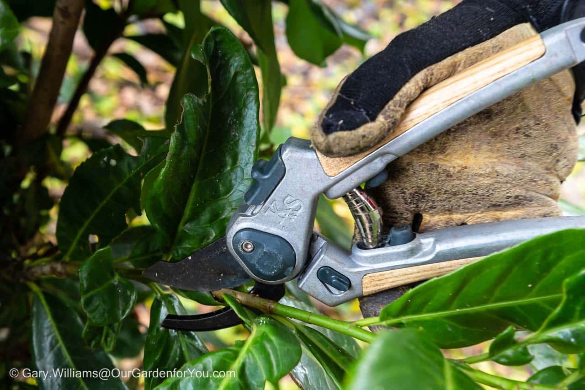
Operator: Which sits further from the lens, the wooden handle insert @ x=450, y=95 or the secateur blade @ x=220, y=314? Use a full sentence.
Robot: Checking the secateur blade @ x=220, y=314 against the wooden handle insert @ x=450, y=95, the farther from the camera turns out to be the secateur blade.
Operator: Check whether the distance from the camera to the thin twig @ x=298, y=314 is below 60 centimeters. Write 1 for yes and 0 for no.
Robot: 1
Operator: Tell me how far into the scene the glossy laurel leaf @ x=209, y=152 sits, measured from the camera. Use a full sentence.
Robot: From the viewpoint of this photo, the glossy laurel leaf @ x=209, y=152 is 33.5 centimeters away.
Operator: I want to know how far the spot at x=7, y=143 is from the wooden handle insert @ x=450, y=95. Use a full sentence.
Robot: The distance of the spot at x=7, y=143 from the wooden handle insert @ x=450, y=95 is about 25.5 centimeters.
